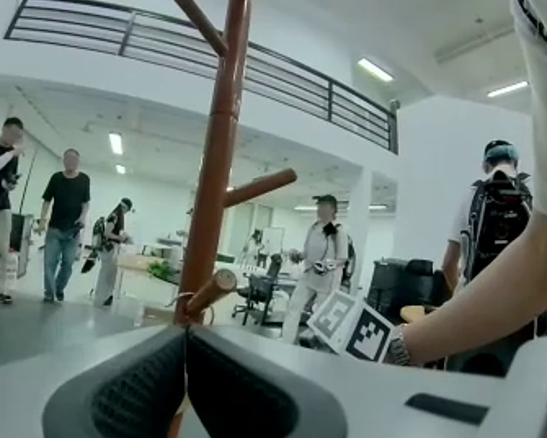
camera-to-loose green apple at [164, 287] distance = Not in this picture
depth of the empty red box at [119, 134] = Not in the image
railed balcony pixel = [155, 35]
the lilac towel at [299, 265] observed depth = No lilac towel visible
